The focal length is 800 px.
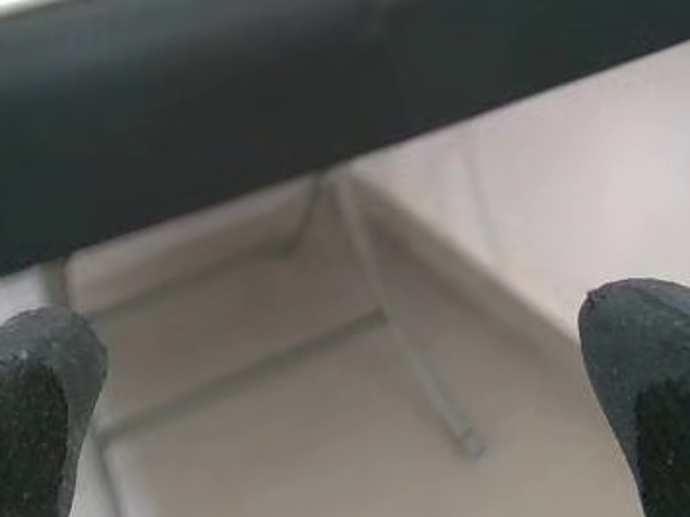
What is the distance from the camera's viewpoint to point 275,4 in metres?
0.362

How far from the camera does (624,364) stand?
92mm

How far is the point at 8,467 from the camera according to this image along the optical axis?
0.072 metres

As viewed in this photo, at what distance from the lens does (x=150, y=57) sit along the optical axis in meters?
0.341

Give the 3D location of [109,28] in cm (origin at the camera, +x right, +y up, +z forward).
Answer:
(-10.3, 10.0, 33.5)

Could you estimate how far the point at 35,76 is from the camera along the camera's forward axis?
0.323 metres

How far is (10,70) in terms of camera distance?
0.319m

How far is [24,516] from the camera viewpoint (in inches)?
2.96

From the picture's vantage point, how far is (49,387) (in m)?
0.083

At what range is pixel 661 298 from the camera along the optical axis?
9.0 centimetres
